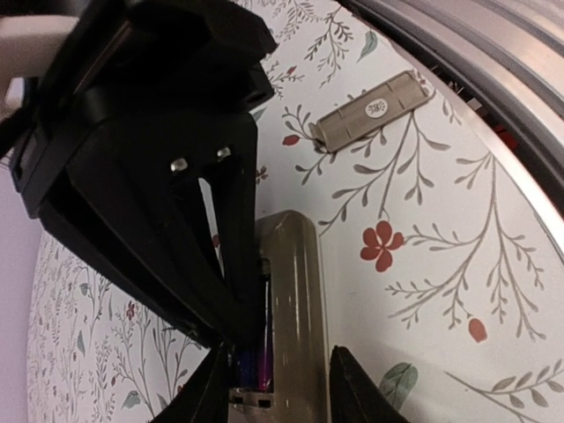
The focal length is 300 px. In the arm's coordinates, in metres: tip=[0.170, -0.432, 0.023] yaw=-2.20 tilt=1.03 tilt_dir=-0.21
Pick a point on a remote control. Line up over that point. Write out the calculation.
Remote control: pixel (295, 300)
Spot straight below the gripper: (280, 359)
Gap right in the image ≈ 0.005 m
Gap up in the image ≈ 0.021 m
Image right, in the arm's axes = (cos(yaw), sin(yaw)) = (cos(-2.20), sin(-2.20)) = (-0.589, -0.808)
Image up, in the arm's axes = (-sin(yaw), cos(yaw)) = (0.808, -0.589)
Move = gap right × image right + gap up × image up = 0.005 × (-0.589, -0.808) + 0.021 × (0.808, -0.589) = (0.014, -0.016) m
New position = tip + move = (0.170, -0.432) + (0.014, -0.016) = (0.184, -0.448) m
Length of the move = √(0.014² + (-0.016)²) = 0.021 m
Lined up to begin with (within 0.02 m)? 0.021 ≥ 0.02, so no
